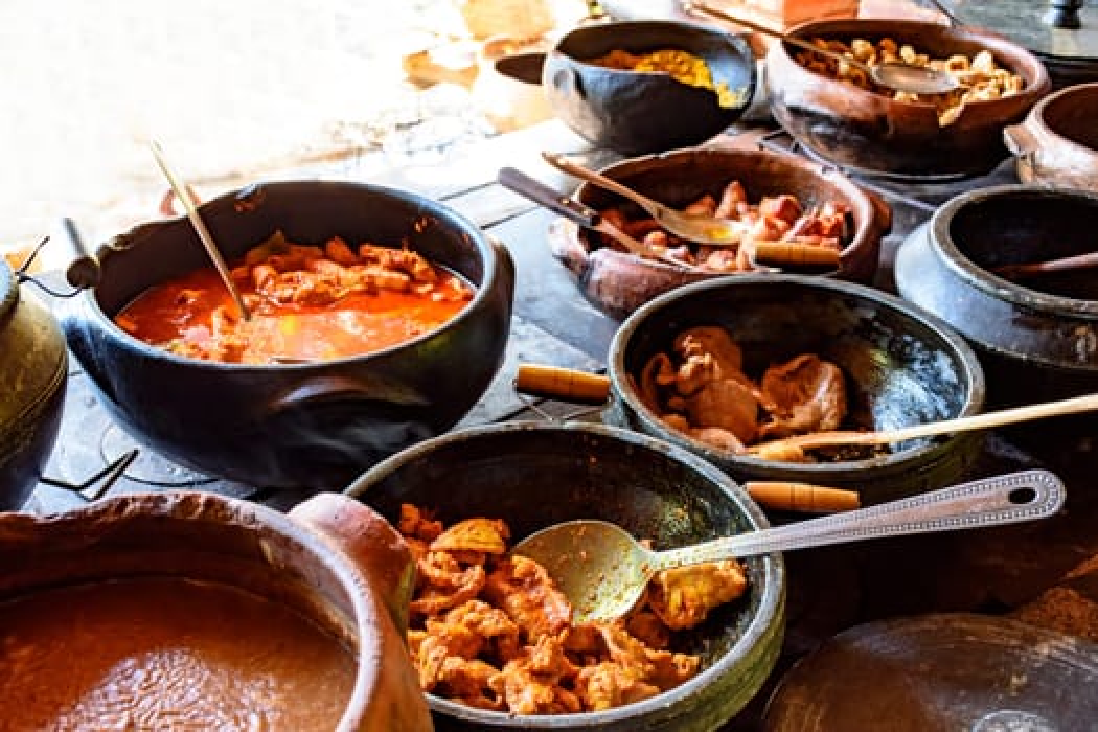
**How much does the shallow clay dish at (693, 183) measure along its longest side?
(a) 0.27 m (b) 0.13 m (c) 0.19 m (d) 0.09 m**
a

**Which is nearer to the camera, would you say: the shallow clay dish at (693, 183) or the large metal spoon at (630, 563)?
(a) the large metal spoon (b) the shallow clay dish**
a

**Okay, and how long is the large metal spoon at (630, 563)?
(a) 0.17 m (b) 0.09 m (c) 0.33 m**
c

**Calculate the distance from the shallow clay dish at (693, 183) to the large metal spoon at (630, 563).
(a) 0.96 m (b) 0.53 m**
b

